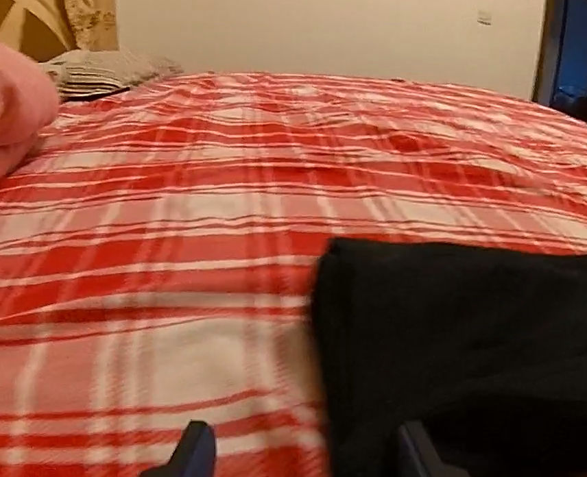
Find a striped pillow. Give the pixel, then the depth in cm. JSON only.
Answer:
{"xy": [106, 72], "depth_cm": 91.4}

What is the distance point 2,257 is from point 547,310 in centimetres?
34.0

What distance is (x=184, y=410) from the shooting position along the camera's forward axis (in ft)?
0.502

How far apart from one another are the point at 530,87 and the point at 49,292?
2.981 meters

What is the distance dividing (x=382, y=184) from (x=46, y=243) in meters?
0.284

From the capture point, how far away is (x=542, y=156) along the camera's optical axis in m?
0.631

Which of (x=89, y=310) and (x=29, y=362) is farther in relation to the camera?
(x=89, y=310)

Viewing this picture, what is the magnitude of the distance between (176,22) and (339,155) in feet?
6.186

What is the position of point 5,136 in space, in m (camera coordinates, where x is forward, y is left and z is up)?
(0.339, 0.281, 0.117)

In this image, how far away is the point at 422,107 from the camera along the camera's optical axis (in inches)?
34.47

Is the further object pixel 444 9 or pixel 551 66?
pixel 551 66

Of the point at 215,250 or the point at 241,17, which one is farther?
the point at 241,17

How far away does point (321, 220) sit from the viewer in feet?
0.985

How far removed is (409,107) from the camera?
841mm

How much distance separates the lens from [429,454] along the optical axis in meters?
0.090

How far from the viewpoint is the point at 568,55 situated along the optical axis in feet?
12.148

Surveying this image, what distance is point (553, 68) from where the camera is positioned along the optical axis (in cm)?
377.8

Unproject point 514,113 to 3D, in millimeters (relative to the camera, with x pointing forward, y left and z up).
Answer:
(1102, -649, 406)
